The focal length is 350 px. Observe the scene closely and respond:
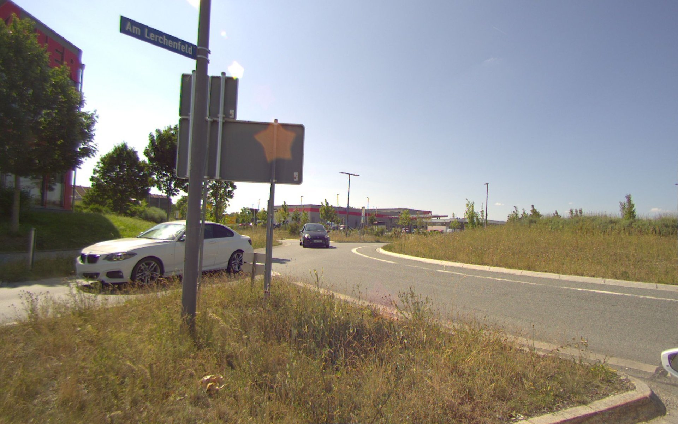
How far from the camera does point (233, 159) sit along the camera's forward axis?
17.4ft

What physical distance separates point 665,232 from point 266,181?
14931 millimetres

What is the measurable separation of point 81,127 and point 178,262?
14.5 m

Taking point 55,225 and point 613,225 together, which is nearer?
point 613,225

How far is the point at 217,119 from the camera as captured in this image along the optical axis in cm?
515

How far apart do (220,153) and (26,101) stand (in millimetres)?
12775

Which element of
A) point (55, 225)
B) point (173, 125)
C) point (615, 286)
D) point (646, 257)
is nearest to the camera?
point (173, 125)

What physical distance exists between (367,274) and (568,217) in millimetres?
12881

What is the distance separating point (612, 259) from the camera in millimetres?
11338

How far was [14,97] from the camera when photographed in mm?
12754

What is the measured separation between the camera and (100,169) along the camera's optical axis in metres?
42.3

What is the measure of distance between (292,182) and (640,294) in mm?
7626

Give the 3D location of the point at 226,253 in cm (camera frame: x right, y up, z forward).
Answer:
(-315, -103, 952)

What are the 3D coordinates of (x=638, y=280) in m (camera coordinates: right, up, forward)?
(7.38, -1.57, 8.63)

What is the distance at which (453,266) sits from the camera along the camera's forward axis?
11.2 meters

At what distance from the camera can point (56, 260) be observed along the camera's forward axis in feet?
31.2

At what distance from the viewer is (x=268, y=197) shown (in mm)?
5152

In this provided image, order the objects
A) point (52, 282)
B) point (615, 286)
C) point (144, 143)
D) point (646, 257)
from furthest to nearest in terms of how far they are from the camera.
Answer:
point (144, 143), point (646, 257), point (615, 286), point (52, 282)

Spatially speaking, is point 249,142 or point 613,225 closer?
point 249,142

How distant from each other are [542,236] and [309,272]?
35.9 ft

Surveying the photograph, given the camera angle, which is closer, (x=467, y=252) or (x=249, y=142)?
(x=249, y=142)

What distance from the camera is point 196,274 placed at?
30.0 ft

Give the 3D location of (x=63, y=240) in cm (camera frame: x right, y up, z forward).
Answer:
(-1159, -103, 1448)
